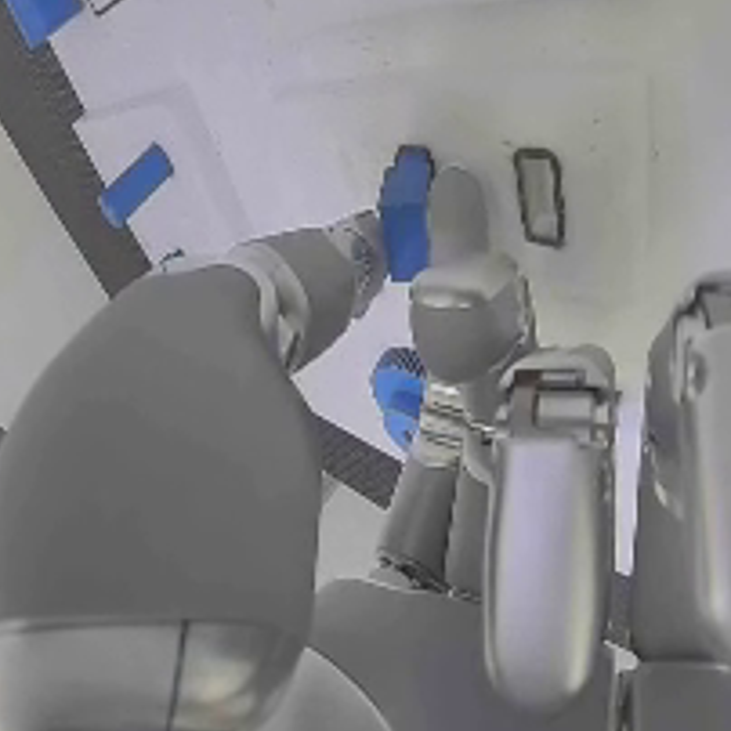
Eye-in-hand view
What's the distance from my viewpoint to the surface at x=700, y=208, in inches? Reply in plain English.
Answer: The distance between the lens and the surface at x=700, y=208 is 3.7 in.
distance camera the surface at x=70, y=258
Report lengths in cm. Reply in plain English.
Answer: The camera sees the surface at x=70, y=258 at a depth of 138.2 cm.
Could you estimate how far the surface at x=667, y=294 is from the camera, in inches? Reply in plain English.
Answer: Along the camera's viewing axis, the surface at x=667, y=294 is 4.5 in out.
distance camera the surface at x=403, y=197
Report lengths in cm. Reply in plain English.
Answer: The camera is separated from the surface at x=403, y=197 by 12.0 cm.
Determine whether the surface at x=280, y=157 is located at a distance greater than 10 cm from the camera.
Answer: Yep.
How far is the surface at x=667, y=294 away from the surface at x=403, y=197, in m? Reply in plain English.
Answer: The direct distance between the surface at x=667, y=294 and the surface at x=403, y=197 works out to 0.072 m.
